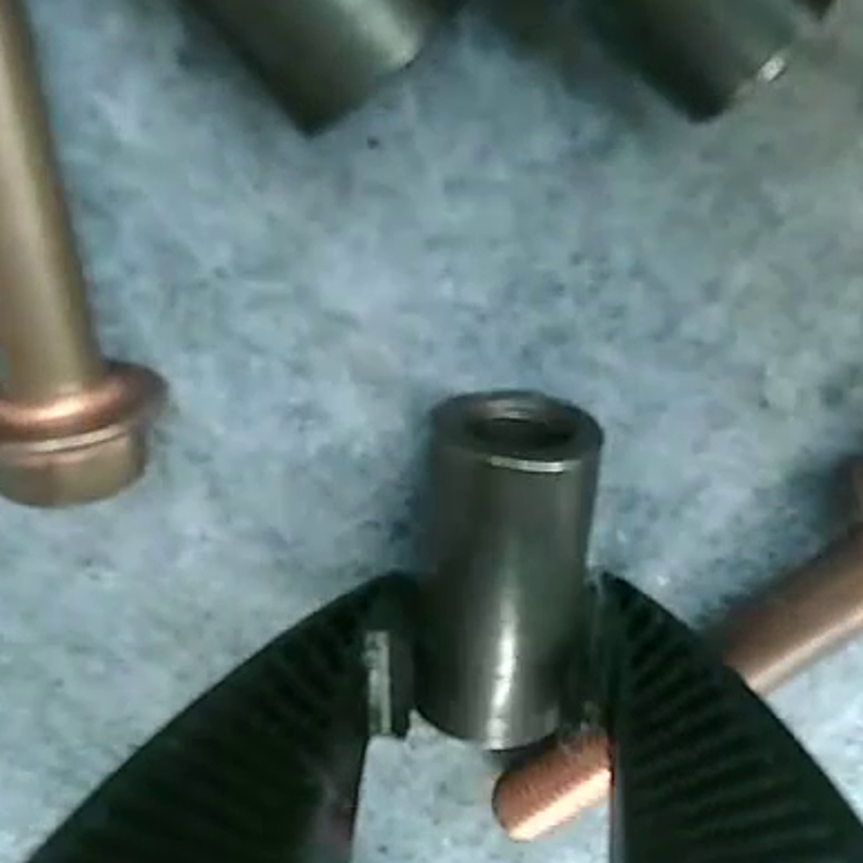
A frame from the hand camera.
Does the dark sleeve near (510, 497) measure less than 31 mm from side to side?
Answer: Yes
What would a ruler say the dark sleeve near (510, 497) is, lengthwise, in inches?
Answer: 1.6
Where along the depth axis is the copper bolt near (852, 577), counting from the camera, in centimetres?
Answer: 10.3
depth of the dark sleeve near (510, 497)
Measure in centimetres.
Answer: 9.7
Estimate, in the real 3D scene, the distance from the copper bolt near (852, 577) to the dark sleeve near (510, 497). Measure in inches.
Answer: 1.4
